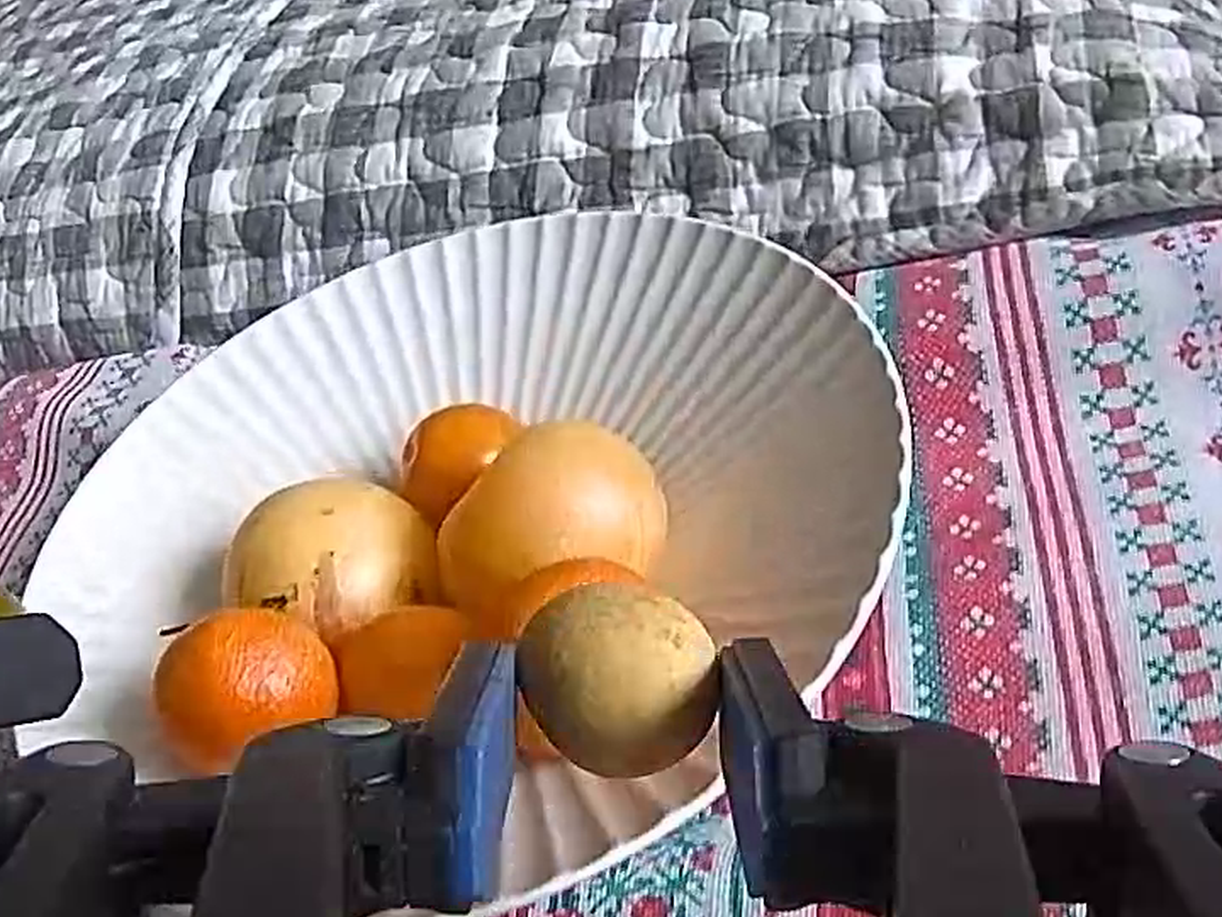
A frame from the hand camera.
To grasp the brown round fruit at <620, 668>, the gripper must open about 21 millimetres.
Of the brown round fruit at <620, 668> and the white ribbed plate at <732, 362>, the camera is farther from the white ribbed plate.
